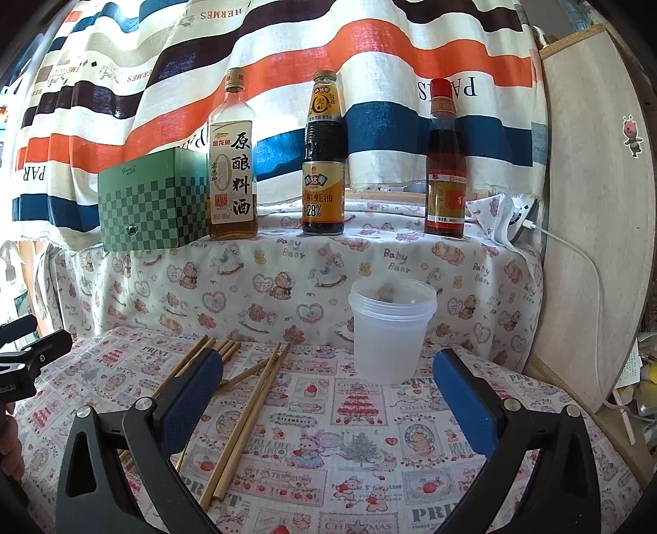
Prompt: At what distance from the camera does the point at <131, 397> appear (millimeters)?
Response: 196 mm

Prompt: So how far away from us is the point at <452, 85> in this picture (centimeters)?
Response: 27.6 cm

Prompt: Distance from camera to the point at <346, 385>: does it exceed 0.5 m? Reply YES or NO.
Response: NO

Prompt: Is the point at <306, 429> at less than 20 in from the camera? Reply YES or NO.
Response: YES

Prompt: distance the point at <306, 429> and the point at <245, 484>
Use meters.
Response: 0.079 m

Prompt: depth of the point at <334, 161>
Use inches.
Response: 12.0 in

